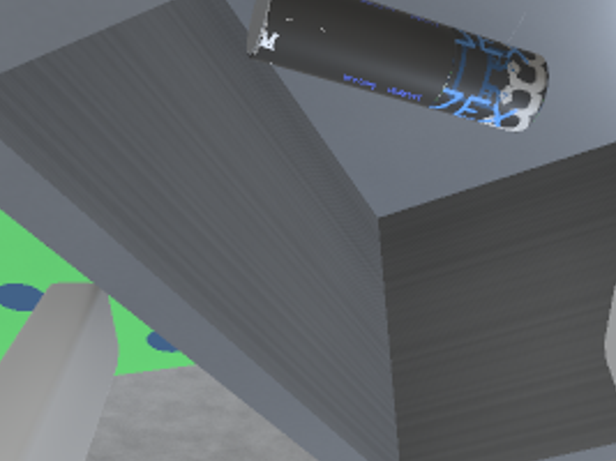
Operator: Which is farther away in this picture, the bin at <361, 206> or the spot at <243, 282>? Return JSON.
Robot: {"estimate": "bin at <361, 206>"}
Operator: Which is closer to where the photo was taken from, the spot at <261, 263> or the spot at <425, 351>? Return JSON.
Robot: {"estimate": "spot at <261, 263>"}
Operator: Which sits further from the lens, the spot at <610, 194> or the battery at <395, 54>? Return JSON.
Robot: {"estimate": "spot at <610, 194>"}
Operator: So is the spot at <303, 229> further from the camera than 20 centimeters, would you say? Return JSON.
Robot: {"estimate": false}
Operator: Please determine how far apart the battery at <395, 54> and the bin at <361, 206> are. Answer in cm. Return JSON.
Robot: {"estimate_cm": 5.0}
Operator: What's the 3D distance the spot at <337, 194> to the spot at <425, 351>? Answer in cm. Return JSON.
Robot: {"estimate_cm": 3.5}
